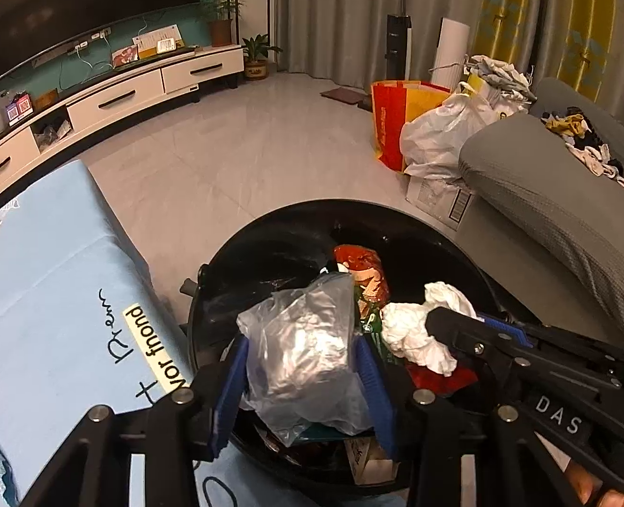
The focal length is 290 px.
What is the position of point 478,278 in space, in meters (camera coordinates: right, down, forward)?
(0.134, 0.019, 0.207)

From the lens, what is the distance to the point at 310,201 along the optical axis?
248 mm

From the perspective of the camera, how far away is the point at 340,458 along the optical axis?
0.138 meters

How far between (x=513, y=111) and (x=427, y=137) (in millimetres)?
466

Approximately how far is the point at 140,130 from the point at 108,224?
1552mm

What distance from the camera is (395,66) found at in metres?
1.354

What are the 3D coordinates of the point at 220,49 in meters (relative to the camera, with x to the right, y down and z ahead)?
(-0.602, -1.391, 1.544)

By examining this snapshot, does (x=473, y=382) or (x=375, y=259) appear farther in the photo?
(x=375, y=259)

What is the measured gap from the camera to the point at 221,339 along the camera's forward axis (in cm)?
18.6

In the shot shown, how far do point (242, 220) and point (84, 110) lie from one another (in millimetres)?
1289

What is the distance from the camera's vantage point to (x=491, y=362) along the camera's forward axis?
0.104m

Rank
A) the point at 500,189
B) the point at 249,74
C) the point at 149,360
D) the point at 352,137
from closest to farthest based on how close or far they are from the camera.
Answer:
1. the point at 149,360
2. the point at 500,189
3. the point at 352,137
4. the point at 249,74

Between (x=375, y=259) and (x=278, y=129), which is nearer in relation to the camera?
(x=375, y=259)

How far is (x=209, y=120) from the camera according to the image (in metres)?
1.425

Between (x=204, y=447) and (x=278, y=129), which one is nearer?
(x=204, y=447)

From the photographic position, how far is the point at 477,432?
61 millimetres

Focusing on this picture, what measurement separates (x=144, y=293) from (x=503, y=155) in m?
0.637

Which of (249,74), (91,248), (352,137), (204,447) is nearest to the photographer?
(204,447)

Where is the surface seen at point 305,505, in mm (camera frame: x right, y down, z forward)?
(-2, 128, 107)

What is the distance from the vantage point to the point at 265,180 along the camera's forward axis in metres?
1.022

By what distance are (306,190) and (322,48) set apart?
1675 millimetres

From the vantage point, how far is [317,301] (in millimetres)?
119

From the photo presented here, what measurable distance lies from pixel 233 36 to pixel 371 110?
1256 mm
